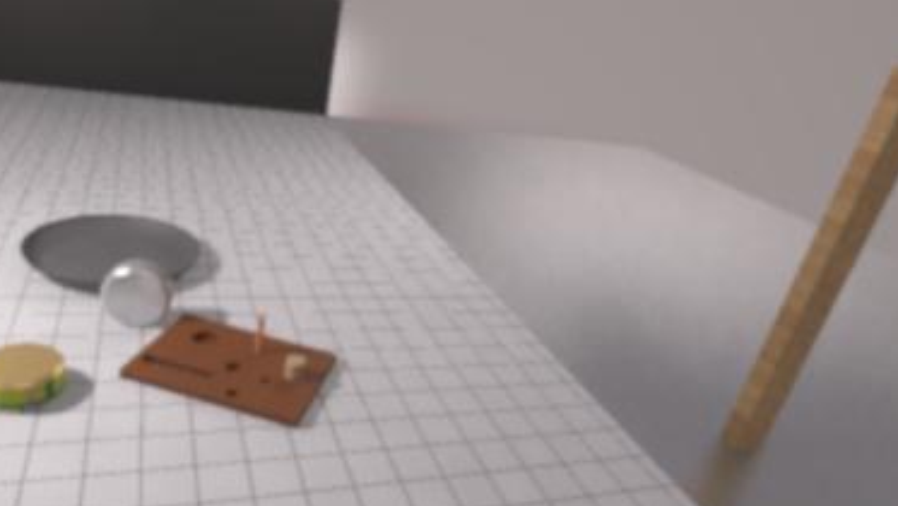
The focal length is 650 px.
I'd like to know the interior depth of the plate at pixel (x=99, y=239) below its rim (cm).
2.3
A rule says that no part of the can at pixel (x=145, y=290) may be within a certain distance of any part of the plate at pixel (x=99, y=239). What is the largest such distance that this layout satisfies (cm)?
3.2
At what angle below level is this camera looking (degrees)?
21
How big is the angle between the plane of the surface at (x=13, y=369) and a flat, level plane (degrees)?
0
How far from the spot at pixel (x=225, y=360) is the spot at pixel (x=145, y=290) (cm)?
14.0
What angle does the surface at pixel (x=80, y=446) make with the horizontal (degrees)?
0
